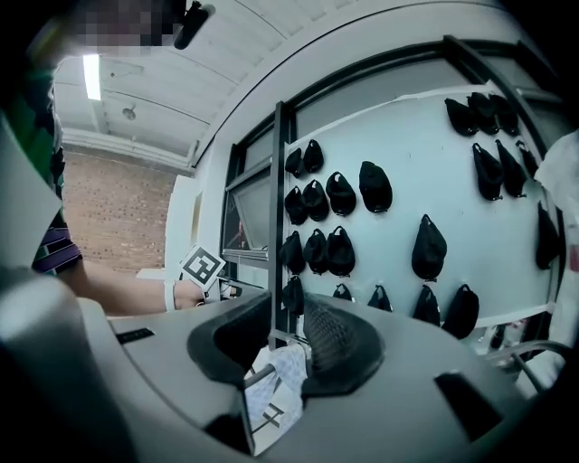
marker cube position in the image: (204, 268)
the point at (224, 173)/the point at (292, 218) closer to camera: The point at (292, 218)
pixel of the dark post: (278, 199)
